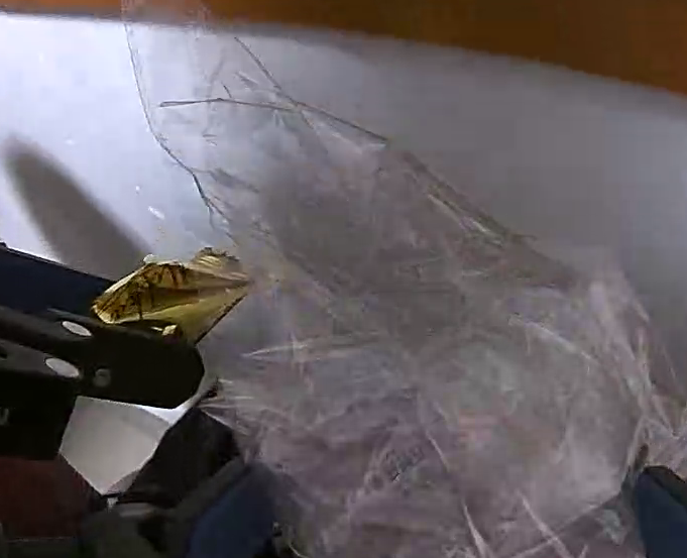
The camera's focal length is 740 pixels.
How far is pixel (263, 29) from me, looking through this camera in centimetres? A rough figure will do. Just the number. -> 27
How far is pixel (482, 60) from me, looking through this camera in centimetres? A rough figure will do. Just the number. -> 23
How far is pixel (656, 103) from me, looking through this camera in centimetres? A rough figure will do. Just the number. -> 21
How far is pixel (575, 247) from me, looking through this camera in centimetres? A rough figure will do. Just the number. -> 27
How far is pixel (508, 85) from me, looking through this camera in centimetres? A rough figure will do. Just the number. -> 23
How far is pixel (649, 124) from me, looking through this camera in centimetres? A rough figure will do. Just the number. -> 21
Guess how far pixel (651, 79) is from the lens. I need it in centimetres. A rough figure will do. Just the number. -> 18
